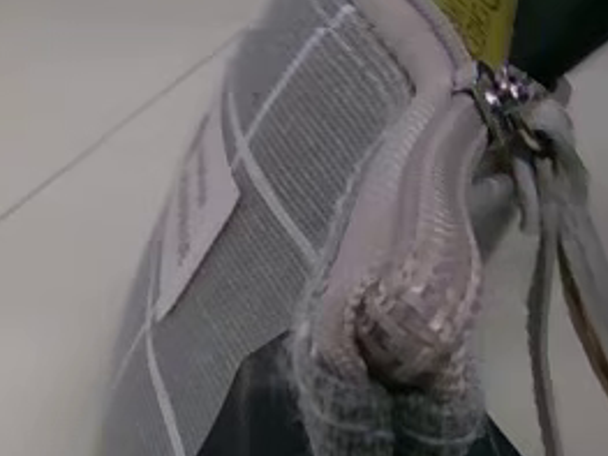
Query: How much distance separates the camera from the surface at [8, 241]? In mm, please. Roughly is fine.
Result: 304 mm.
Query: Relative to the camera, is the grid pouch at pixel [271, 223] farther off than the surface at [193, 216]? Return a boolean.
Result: False
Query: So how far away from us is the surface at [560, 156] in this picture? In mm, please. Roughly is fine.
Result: 102 mm.
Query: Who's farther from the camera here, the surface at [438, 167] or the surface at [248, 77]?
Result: The surface at [248, 77].
